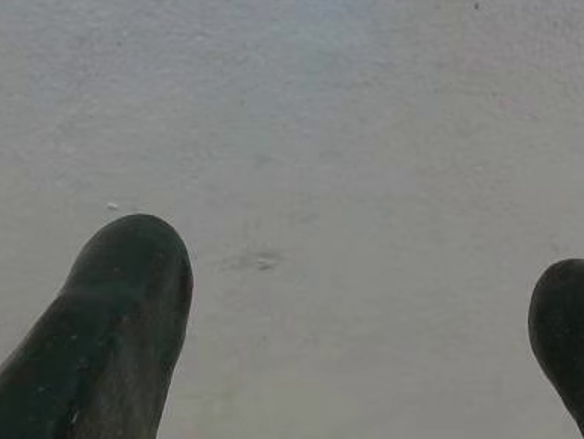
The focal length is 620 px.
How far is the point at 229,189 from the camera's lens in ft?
1.015

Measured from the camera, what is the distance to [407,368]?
397 mm

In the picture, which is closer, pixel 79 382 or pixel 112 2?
pixel 79 382

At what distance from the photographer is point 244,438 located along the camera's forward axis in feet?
1.327

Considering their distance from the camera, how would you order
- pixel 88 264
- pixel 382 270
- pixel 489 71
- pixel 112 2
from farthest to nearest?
pixel 382 270, pixel 489 71, pixel 112 2, pixel 88 264

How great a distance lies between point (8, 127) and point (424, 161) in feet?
0.657

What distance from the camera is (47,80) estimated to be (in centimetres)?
26.8

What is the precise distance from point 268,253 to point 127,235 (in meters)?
0.239

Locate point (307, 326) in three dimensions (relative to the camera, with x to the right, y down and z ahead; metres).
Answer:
(0.010, 0.065, 0.365)

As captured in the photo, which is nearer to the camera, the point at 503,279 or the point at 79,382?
the point at 79,382

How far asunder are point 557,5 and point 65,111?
0.234m

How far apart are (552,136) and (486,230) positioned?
6.4 centimetres

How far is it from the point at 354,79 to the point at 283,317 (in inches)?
5.74

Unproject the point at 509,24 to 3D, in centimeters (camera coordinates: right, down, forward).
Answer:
(10.4, -9.3, 28.7)

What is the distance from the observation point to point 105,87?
0.896 ft

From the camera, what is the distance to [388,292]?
0.360 meters

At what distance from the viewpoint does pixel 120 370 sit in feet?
0.227

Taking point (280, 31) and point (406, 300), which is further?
point (406, 300)

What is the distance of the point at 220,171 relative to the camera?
0.995 feet

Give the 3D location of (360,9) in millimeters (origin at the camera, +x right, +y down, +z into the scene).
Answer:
(31, -94, 273)

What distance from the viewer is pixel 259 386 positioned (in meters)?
0.383

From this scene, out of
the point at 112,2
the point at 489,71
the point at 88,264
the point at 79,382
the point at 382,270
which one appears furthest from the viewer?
the point at 382,270

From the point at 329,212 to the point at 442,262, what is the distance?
8.1 cm
